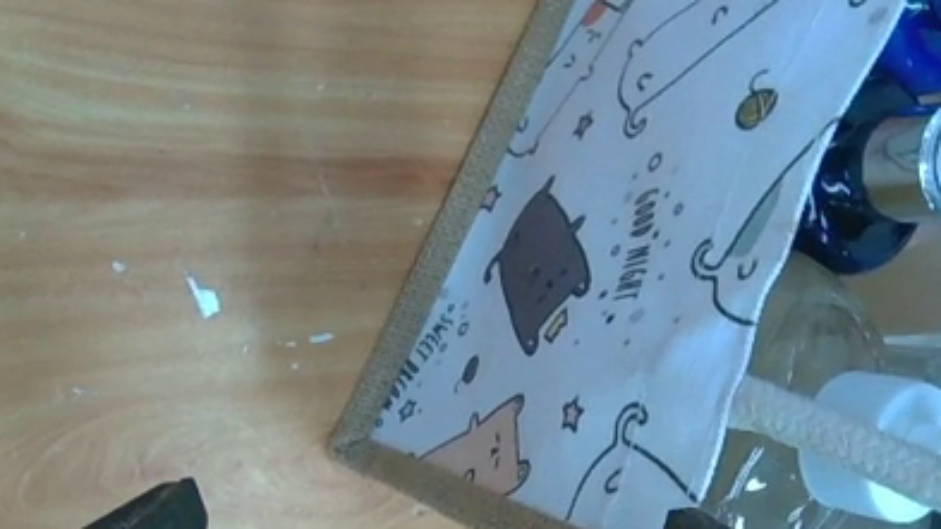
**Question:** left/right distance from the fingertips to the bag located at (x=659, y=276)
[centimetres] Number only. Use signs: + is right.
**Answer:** 5

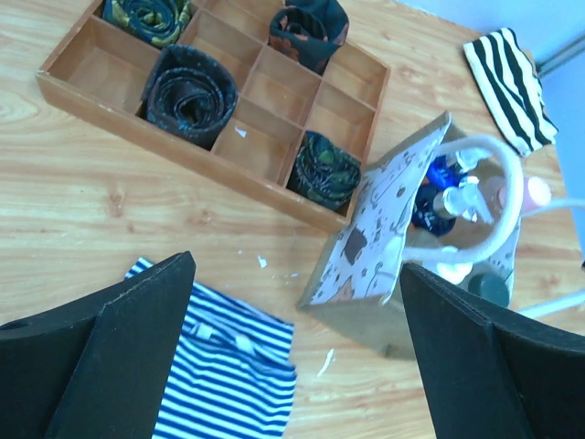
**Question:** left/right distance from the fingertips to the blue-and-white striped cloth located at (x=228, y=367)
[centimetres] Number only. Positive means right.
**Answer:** -7

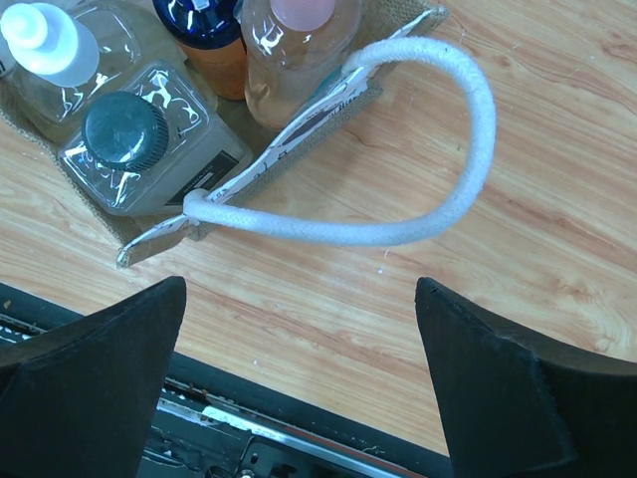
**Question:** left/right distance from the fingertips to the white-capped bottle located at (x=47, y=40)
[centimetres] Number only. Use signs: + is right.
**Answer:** -11

